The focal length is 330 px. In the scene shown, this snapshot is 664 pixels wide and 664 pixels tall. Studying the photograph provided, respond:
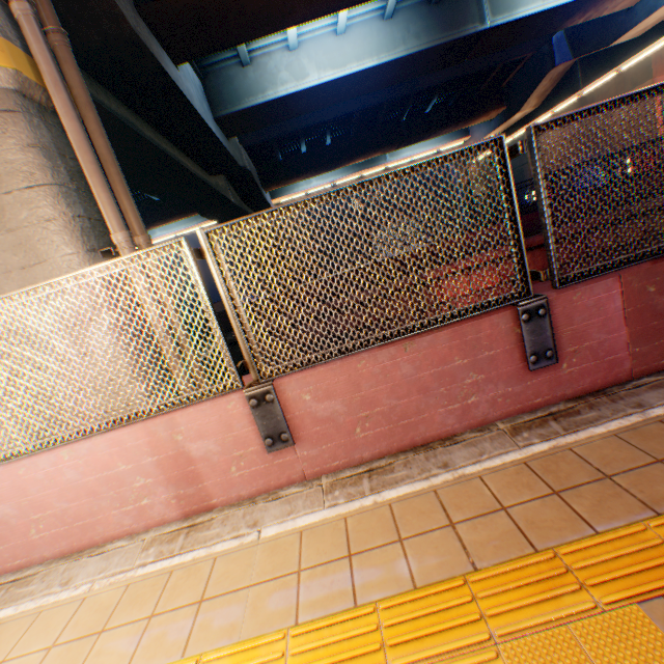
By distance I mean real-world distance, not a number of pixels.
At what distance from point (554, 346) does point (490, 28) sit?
15011 millimetres

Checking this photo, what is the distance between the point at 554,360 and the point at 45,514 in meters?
4.58

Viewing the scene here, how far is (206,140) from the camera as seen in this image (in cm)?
1175

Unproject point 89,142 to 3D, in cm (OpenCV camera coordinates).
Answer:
(-301, -235, 413)

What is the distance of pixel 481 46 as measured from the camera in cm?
1313

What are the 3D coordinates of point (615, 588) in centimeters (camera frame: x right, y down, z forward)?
(132, 120, 155)

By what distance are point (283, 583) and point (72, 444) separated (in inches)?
83.7

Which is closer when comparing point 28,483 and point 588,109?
point 588,109

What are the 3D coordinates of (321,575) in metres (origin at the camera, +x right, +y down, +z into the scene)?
(-0.07, 1.52, 2.08)

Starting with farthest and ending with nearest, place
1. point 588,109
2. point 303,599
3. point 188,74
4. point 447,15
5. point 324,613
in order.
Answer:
point 447,15
point 188,74
point 588,109
point 303,599
point 324,613

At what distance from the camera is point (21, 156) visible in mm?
3705

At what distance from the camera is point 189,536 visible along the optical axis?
2.75 m

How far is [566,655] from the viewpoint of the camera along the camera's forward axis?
4.52 ft

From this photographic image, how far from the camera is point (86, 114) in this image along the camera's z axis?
446 centimetres

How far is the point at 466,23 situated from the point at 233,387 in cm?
1587

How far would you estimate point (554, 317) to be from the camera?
9.11 ft

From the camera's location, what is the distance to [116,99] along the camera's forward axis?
26.3ft

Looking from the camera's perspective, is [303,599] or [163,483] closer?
[303,599]

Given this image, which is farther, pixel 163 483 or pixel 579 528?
pixel 163 483

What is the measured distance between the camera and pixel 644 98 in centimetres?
230

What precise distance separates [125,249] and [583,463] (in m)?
5.26

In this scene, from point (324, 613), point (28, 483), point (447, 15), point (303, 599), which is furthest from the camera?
point (447, 15)

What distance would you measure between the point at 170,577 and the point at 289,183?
25.6 m
